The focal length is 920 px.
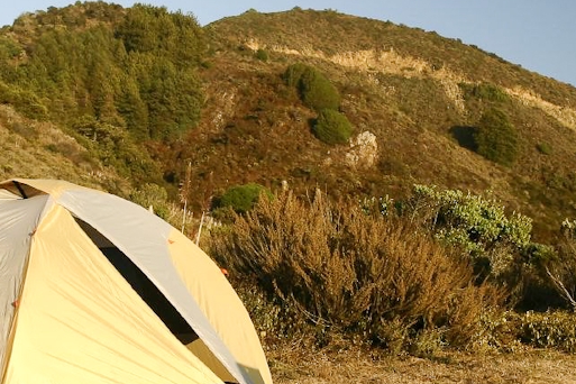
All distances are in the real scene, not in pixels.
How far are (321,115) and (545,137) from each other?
1391cm

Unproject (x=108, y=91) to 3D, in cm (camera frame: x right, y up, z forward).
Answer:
(-795, 443, 4150)

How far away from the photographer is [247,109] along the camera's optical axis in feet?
143

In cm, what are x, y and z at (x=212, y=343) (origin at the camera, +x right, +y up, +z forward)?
(-57, -115, 693)

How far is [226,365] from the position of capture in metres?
6.89

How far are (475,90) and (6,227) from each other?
49599mm

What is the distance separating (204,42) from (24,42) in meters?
9.35

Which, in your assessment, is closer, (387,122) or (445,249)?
(445,249)

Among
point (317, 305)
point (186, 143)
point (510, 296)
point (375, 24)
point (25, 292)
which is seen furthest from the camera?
point (375, 24)

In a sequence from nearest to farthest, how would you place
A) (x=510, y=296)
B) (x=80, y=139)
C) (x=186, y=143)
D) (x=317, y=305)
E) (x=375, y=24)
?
1. (x=317, y=305)
2. (x=510, y=296)
3. (x=80, y=139)
4. (x=186, y=143)
5. (x=375, y=24)

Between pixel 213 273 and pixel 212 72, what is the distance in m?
40.0

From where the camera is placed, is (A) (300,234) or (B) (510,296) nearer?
(A) (300,234)

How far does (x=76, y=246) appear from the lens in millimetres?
6928

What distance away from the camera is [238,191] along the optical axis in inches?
1216

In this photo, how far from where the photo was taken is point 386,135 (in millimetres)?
42289

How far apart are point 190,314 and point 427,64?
55925 mm

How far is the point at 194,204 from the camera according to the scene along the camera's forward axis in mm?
32836

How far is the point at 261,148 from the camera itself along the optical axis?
3994 cm

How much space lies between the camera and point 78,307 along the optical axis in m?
6.67

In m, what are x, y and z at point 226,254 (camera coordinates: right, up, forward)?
(-0.91, -0.93, 13.68)

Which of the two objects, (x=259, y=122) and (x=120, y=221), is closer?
(x=120, y=221)

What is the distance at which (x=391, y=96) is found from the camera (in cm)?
5112

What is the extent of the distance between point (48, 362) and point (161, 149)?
34.3m
